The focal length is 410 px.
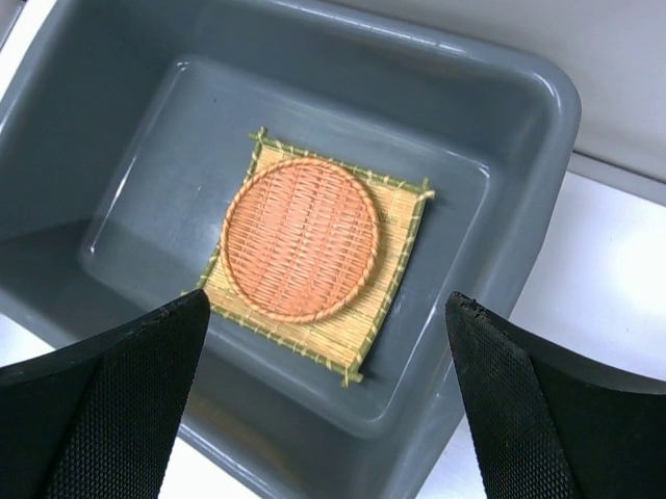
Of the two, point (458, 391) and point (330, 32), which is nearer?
point (458, 391)

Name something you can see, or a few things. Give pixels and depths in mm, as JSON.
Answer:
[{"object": "orange-brown woven disc", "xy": [302, 239], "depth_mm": 432}, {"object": "square bamboo mat", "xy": [401, 224], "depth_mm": 420}]

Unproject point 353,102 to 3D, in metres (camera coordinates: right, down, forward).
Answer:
(0.012, -0.158, 0.445)

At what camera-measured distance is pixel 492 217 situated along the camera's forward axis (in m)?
0.364

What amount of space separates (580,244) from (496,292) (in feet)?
0.603

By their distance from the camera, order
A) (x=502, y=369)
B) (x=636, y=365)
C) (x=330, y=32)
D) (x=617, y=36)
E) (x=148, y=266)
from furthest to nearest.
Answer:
(x=148, y=266), (x=636, y=365), (x=330, y=32), (x=617, y=36), (x=502, y=369)

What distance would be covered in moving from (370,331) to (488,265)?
0.160 meters

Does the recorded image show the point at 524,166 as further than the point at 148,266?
No

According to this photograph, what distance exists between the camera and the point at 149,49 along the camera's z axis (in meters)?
0.502

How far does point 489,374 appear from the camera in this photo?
0.104 m

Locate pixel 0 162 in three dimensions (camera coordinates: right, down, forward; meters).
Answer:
(-0.352, -0.086, 0.416)

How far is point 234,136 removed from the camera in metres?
0.502

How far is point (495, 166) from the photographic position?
1.328ft

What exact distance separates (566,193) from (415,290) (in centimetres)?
18.1

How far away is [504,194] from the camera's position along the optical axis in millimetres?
357

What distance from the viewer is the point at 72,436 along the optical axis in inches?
2.97

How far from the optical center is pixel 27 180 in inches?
17.46

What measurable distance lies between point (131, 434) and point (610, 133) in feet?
1.400
